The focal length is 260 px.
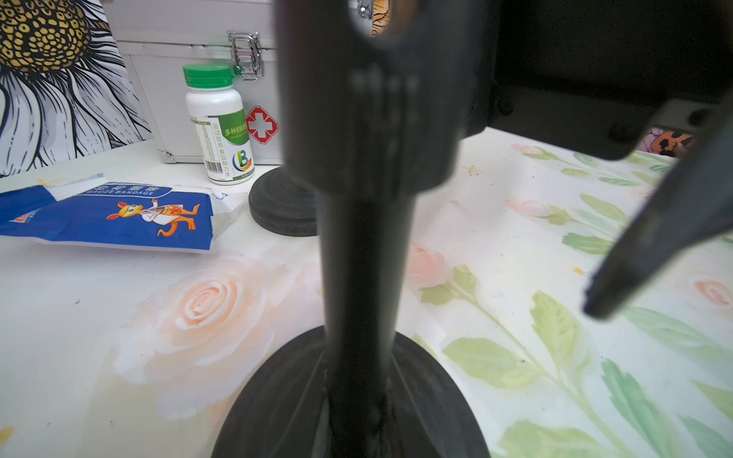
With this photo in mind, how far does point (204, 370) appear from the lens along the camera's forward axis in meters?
0.139

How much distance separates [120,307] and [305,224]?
0.132 metres

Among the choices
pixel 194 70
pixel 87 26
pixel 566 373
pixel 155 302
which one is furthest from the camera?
pixel 87 26

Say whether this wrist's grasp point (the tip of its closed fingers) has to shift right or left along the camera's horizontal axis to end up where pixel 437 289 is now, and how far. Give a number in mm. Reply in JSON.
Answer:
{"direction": "right", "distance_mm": 57}

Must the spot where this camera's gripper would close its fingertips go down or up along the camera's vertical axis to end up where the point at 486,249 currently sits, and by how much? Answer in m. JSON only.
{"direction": "up", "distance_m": 0.028}

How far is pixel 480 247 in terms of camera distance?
227 millimetres

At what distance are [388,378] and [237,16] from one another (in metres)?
0.311

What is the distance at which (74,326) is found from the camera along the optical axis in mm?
156

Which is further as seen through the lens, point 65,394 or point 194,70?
point 194,70

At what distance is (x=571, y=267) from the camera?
0.211 metres

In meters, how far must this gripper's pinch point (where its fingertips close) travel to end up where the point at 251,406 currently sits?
0.063

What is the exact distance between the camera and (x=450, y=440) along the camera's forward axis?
4.38 inches

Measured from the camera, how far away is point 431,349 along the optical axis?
15.2 cm

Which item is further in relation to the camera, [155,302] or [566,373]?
[155,302]

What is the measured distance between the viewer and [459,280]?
0.641 feet

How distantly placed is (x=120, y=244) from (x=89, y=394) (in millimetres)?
88

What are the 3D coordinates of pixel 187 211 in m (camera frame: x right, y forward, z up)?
(-0.128, 0.192, 0.007)

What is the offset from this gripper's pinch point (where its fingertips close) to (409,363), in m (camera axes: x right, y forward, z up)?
(0.027, 0.041, -0.020)

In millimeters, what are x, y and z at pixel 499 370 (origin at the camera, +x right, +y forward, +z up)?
(79, 145, -78)

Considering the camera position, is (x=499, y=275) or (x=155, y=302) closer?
(x=155, y=302)

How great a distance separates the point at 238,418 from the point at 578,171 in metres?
0.462

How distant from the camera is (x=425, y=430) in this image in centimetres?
6.2

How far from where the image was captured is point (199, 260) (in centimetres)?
20.1

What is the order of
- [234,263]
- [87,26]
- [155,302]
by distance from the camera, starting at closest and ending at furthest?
[155,302]
[234,263]
[87,26]

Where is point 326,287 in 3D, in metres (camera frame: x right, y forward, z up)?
(-0.007, 0.058, -0.014)

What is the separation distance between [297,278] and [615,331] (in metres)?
0.216

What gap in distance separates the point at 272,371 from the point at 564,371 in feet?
0.532
